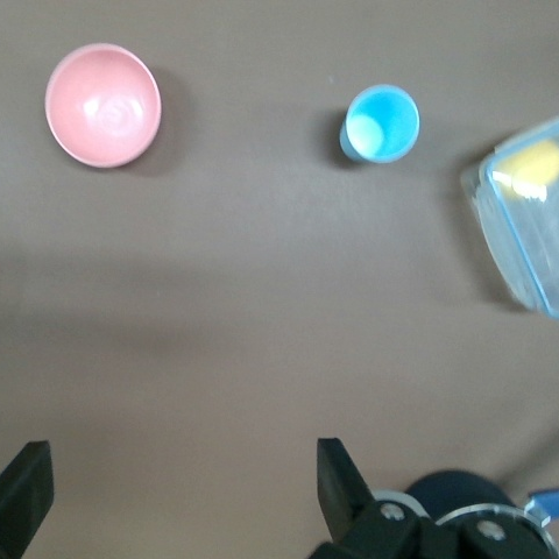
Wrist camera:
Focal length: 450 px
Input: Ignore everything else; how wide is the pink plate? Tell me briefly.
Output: Close to 0.134 m.
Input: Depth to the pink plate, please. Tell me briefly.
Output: It's about 0.553 m away.
